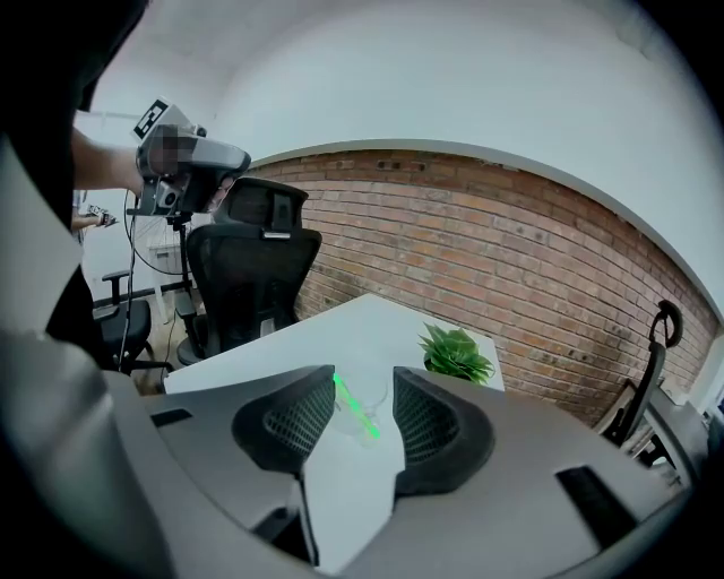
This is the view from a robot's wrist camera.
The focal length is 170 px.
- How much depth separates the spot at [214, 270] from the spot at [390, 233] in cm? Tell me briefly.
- 33.0 cm.
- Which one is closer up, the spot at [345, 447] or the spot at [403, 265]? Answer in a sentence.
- The closer one is the spot at [345, 447].
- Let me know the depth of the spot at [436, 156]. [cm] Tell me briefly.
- About 59.7 cm from the camera.
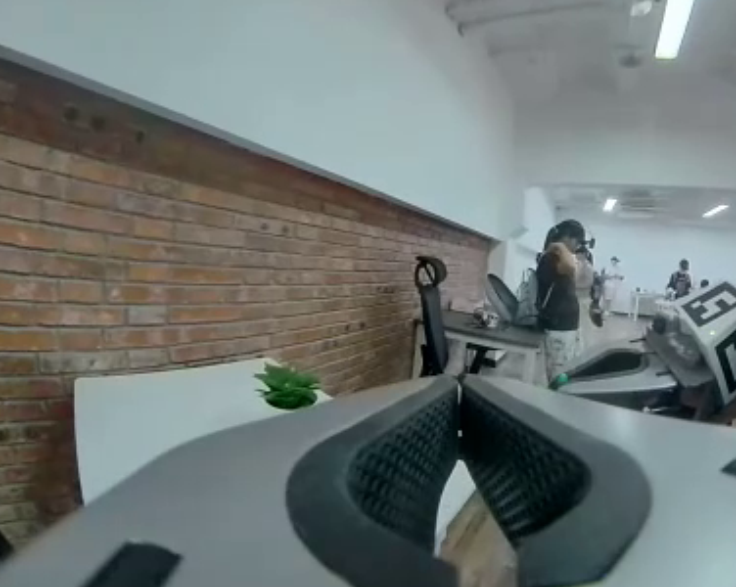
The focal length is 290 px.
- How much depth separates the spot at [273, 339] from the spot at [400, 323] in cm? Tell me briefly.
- 66.9 cm.
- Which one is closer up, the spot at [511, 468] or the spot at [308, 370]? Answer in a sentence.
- The closer one is the spot at [511, 468].
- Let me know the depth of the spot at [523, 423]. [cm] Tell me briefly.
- About 6.9 cm from the camera.
